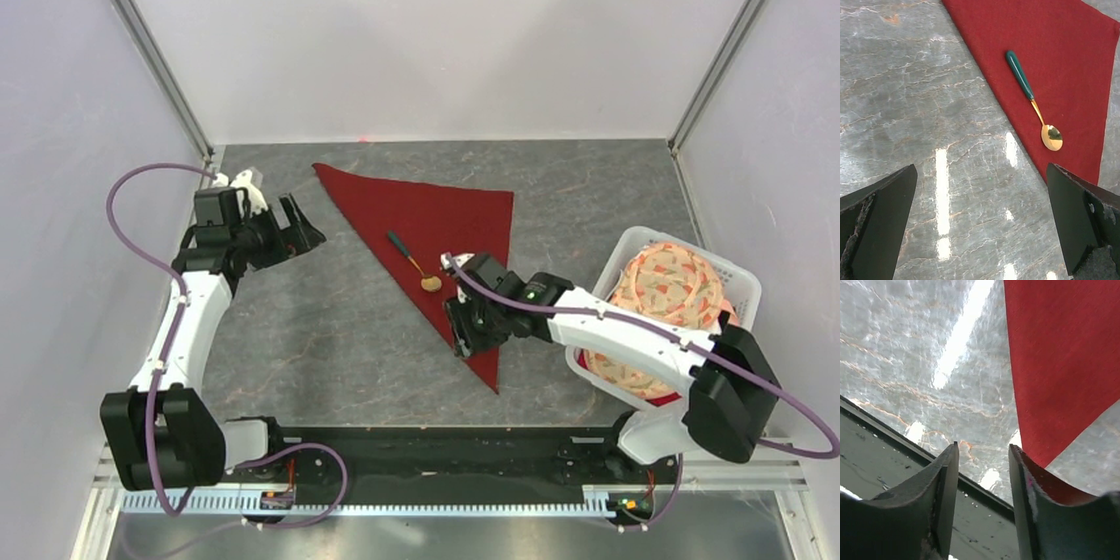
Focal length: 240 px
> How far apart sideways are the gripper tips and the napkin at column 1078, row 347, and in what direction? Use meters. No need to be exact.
Right: 0.08 m.
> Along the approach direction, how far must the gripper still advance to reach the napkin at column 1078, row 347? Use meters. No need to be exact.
0.09 m.
